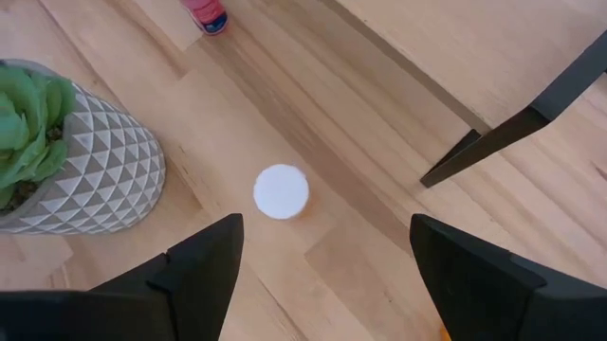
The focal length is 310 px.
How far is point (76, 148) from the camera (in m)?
0.217
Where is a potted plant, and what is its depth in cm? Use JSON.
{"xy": [82, 159], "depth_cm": 22.3}
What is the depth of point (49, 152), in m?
0.199
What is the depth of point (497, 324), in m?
0.067
